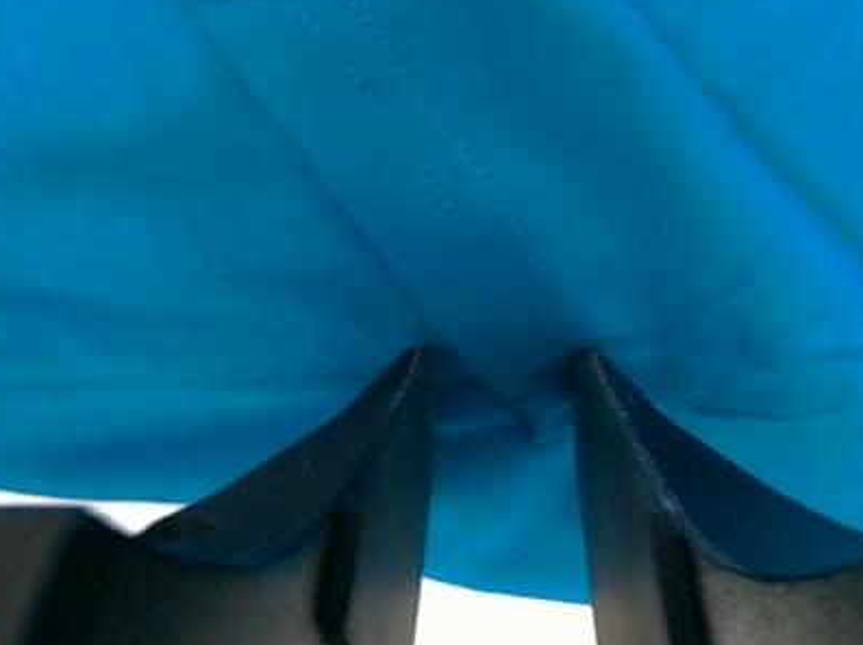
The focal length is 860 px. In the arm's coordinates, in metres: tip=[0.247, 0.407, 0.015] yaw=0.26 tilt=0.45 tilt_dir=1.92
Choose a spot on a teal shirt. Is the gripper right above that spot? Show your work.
Teal shirt: at (498, 383)
Going straight down, the gripper lands at: (502, 368)
Gap right in the picture ~ 0.000 m
Gap up in the picture ~ -0.001 m
Picture right, in the arm's axes = (cos(yaw), sin(yaw)) = (cos(0.26), sin(0.26)) = (0.966, 0.257)
Picture up, in the arm's axes = (-sin(yaw), cos(yaw)) = (-0.257, 0.966)
Move = gap right * picture right + gap up * picture up = 0.000 * (0.966, 0.257) + (-0.001) * (-0.257, 0.966) = (0.000, -0.001) m
New position = tip + move = (0.247, 0.407) + (0.000, -0.001) = (0.247, 0.406) m
Length of the move = sqrt(0.000**2 + (-0.001)**2) = 0.001 m
Lined up (within 0.02 m)? 0.001 < 0.02, so yes
